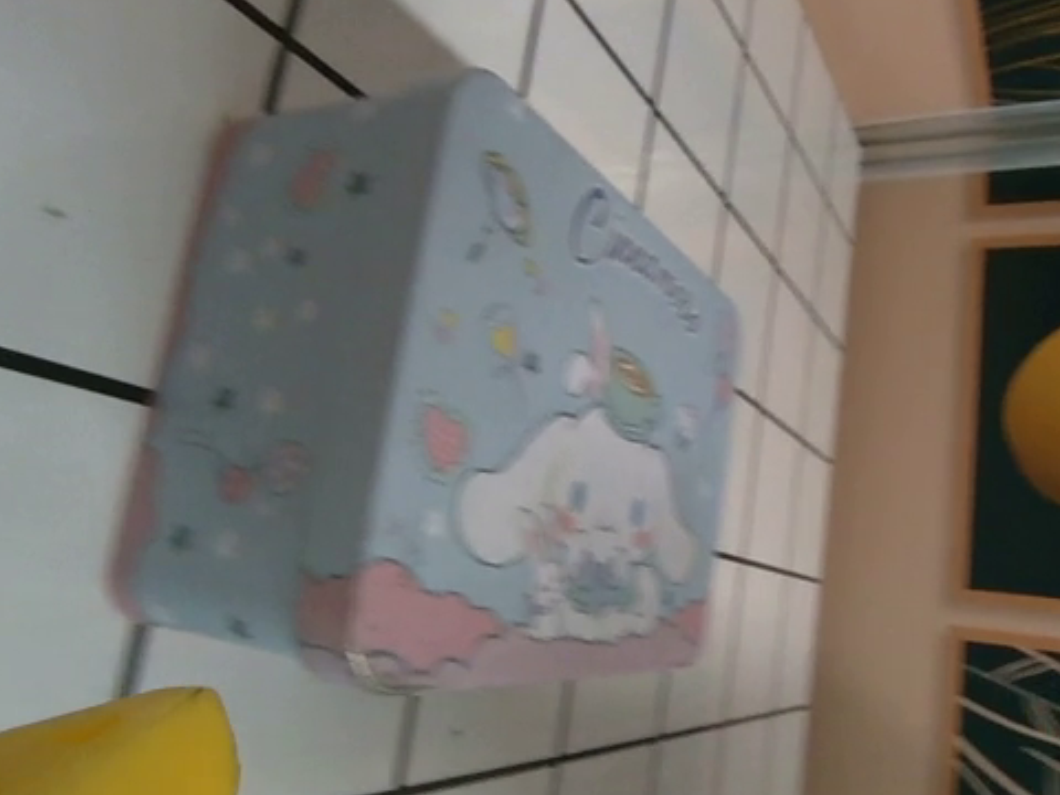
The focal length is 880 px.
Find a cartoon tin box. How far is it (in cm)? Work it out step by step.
Position in the image: (436, 451)
Edge pixels: (384, 687), (529, 109)
Span in the image = √((529 - 384)² + (687 - 109)²) = 596 px
Physical span ≈ 12.5 cm
Distance = focal length · physical span / span in the image = 880 · 12.5 / 596 = 18.5 cm
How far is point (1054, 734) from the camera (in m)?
0.677
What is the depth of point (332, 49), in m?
0.241
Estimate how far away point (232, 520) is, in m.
0.175
